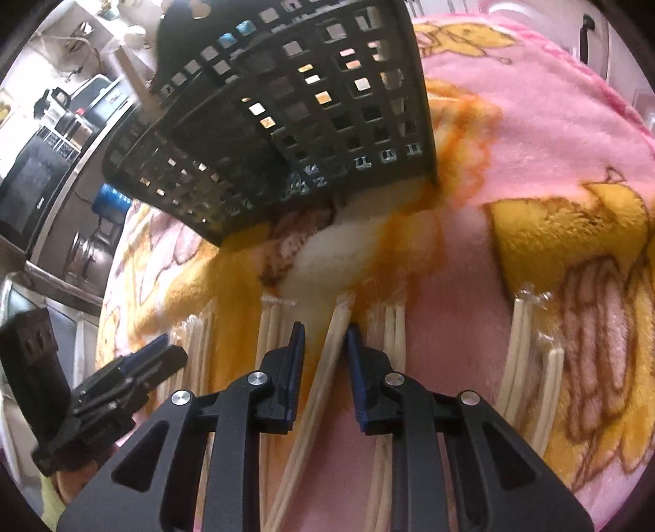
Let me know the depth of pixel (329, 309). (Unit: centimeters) 12.4
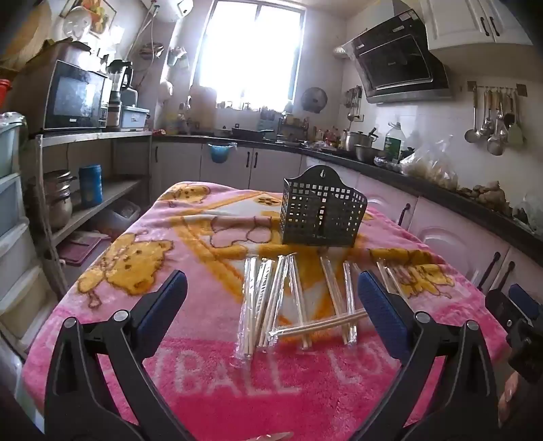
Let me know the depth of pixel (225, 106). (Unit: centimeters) 193.9
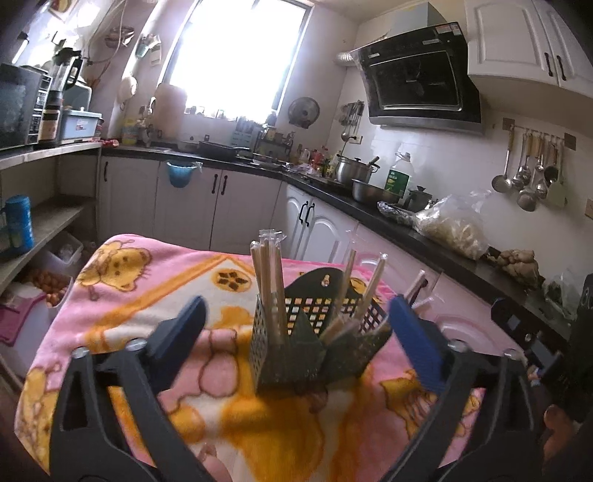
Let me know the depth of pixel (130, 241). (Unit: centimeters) 45.6
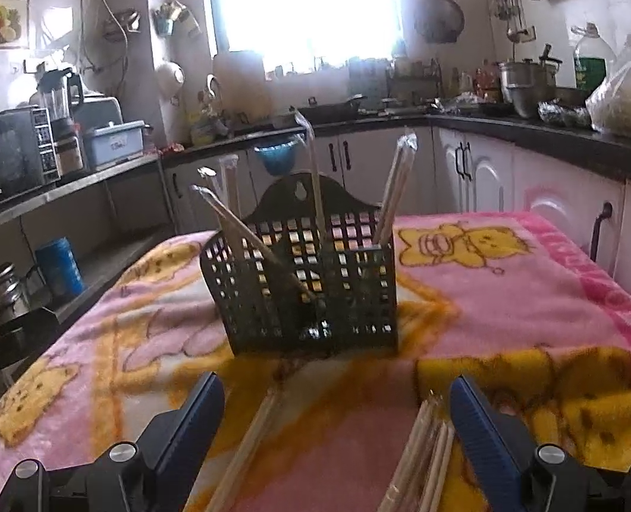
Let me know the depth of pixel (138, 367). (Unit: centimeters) 36.2
